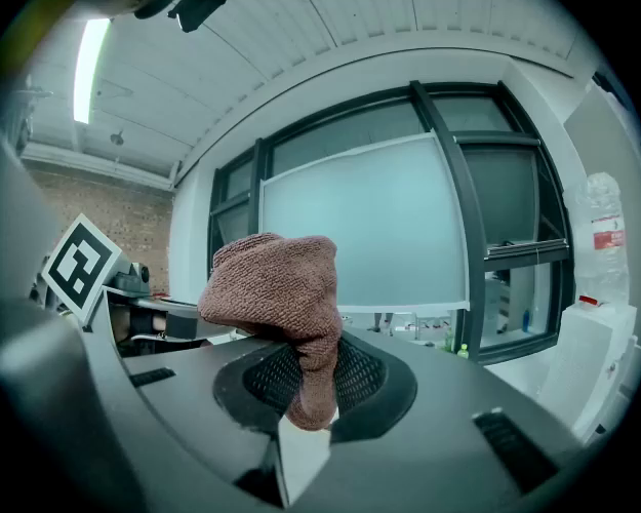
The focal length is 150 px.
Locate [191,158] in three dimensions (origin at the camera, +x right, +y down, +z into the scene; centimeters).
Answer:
(-179.3, -133.7, 153.2)

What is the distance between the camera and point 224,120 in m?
1.202

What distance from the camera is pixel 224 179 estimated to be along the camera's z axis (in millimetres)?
1800

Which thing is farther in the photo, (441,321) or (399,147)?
(441,321)

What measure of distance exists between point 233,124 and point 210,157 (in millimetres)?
635

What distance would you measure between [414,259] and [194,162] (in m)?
2.762

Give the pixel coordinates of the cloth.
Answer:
(279, 299)

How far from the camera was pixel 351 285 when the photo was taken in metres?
1.072

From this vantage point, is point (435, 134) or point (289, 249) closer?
point (289, 249)

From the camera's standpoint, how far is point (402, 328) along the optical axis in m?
1.293

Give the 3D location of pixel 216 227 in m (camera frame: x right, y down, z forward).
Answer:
(-1.305, -0.360, 1.717)

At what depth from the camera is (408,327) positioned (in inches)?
50.14

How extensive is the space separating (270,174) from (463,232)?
5.703ft

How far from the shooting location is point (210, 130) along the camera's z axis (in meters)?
1.305

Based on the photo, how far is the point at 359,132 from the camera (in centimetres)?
110.1

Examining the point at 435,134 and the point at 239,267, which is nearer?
the point at 239,267

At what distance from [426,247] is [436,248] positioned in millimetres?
67

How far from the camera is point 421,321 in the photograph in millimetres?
1252
